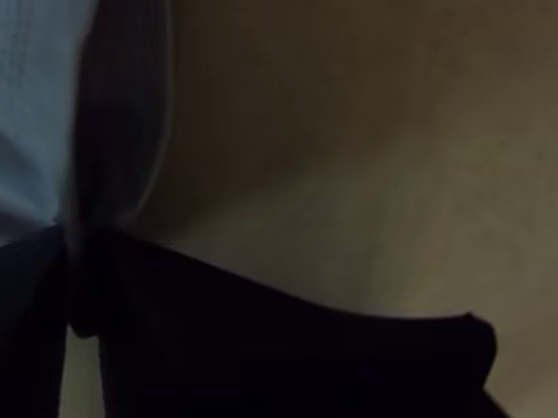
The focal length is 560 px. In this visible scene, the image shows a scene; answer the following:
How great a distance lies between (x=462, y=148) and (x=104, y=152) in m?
0.08

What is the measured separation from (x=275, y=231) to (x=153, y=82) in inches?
1.91

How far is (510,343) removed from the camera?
0.640 feet

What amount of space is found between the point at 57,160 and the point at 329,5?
57 mm

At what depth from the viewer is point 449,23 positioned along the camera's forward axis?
0.347 feet

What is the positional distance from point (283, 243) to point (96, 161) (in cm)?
5.1

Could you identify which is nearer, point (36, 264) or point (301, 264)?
point (36, 264)

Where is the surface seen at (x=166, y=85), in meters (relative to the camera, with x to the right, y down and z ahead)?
(-0.020, -0.022, 0.096)

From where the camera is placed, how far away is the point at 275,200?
121mm

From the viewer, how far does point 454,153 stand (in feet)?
0.42

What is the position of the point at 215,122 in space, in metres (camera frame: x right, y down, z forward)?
(-0.012, -0.016, 0.106)

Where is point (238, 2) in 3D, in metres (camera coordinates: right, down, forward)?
(-0.006, -0.035, 0.092)

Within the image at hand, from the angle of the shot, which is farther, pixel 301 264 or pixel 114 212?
pixel 301 264

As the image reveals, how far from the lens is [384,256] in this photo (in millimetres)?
142

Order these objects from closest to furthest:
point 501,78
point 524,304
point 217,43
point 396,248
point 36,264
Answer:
point 36,264, point 217,43, point 501,78, point 396,248, point 524,304

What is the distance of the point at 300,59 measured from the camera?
10.2cm

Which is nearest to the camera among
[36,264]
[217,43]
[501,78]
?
[36,264]

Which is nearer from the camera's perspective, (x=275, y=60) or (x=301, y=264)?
(x=275, y=60)

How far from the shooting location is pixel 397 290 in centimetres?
15.3

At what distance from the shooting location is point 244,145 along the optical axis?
111mm

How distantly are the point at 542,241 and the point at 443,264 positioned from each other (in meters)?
0.04

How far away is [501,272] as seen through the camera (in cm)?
16.3

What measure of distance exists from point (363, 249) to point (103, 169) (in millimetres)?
69
